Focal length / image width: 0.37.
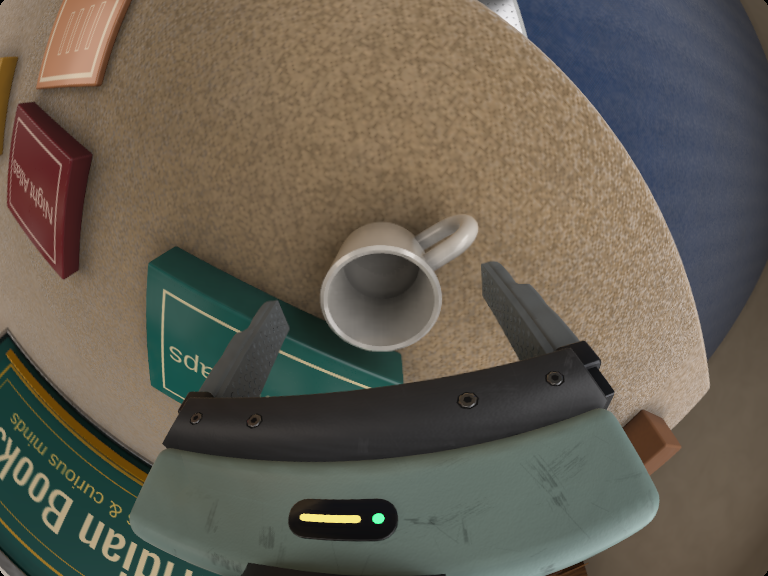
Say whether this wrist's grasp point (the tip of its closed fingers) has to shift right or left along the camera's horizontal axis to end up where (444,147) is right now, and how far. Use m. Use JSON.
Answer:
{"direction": "right", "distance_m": 0.042}

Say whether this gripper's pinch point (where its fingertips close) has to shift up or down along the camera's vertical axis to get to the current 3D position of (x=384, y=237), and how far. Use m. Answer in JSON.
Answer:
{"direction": "up", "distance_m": 0.032}

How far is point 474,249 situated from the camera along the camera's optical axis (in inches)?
7.99

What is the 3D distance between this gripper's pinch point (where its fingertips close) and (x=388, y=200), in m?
0.073

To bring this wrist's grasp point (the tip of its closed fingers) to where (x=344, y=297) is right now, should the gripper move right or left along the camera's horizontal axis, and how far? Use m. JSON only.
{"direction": "left", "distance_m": 0.023}

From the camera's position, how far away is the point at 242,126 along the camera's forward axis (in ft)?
0.526

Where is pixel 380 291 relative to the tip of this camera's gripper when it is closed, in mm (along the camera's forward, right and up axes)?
(59, 0, 3)

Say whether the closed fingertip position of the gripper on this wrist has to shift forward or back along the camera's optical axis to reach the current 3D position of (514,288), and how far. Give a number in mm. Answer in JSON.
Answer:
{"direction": "back", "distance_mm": 40}

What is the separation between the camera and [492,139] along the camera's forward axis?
166mm

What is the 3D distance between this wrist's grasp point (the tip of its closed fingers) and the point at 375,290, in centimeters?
5.9

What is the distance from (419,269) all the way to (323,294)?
80mm

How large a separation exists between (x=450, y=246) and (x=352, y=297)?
8.3 centimetres

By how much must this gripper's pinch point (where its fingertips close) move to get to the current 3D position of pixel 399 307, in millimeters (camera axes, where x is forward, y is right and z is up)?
(46, 13, -8)

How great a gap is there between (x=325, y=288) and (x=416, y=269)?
78 mm

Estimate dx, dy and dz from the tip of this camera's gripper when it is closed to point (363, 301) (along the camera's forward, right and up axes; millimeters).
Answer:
(53, -12, -4)

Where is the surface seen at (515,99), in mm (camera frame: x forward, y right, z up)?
(152, 89, 128)

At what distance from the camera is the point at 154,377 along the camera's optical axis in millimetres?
218

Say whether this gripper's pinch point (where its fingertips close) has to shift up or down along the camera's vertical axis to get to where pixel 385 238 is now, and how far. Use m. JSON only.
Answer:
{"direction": "up", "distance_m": 0.032}

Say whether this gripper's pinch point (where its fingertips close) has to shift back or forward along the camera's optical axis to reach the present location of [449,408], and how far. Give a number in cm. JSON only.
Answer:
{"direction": "back", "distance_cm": 9.7}

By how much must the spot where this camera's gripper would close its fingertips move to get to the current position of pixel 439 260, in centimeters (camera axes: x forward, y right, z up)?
(-0.4, 3.2, 2.0)
